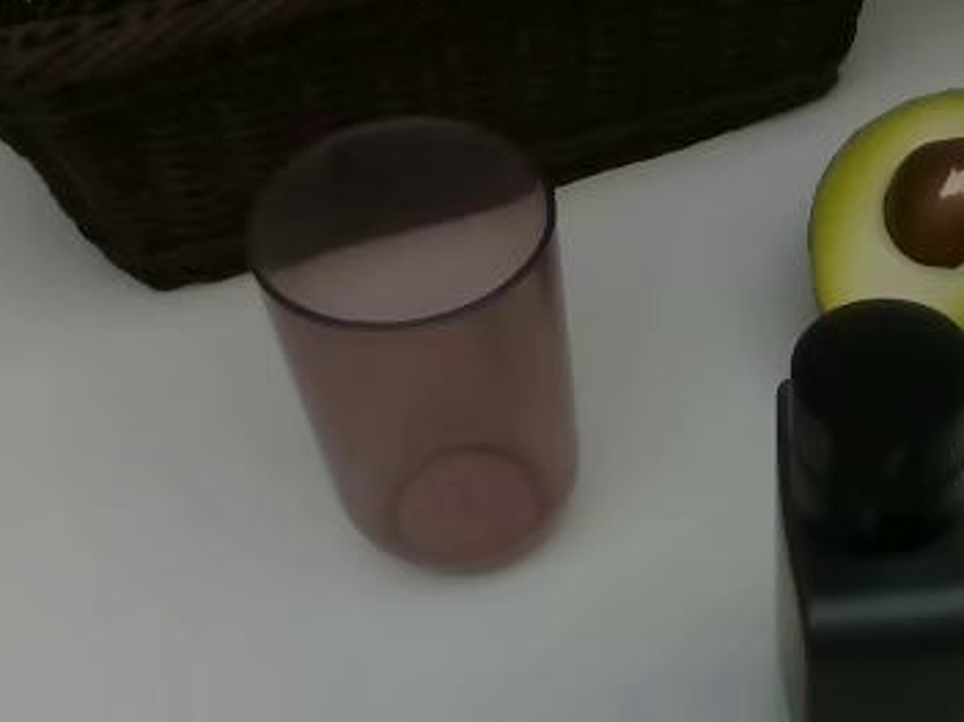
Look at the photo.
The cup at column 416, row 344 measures 2.5 inches across.
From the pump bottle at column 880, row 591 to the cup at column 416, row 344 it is 4.6 inches.
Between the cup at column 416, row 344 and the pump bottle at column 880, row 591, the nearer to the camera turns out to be the pump bottle.
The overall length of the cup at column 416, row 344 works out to 4.4 inches.
